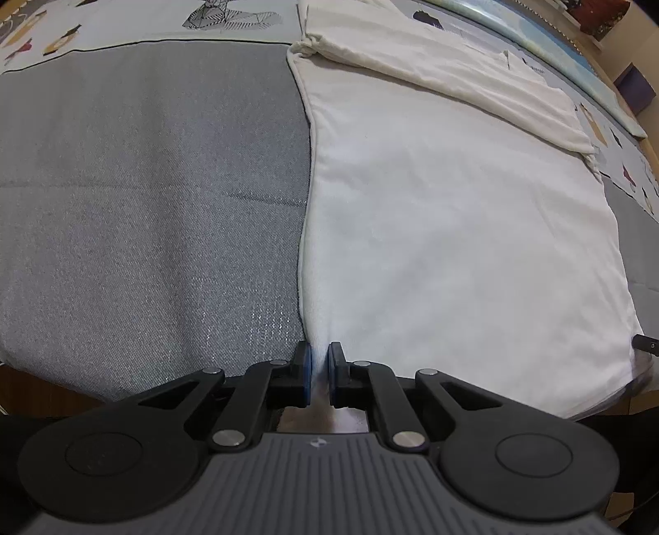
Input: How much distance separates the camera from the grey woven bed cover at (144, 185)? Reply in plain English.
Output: The range from the camera to the grey woven bed cover at (144, 185) is 179 millimeters.
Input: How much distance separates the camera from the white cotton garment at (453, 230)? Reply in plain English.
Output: The range from the camera to the white cotton garment at (453, 230) is 212 millimeters.
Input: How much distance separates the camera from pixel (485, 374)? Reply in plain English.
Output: The range from the camera to pixel (485, 374) is 182 millimeters.
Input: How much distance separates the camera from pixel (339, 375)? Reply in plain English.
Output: The range from the camera to pixel (339, 375) is 106 millimeters.
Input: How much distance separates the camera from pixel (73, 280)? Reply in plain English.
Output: The range from the camera to pixel (73, 280) is 150 millimeters.
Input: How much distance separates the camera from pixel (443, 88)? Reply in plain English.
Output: The range from the camera to pixel (443, 88) is 261 millimeters.
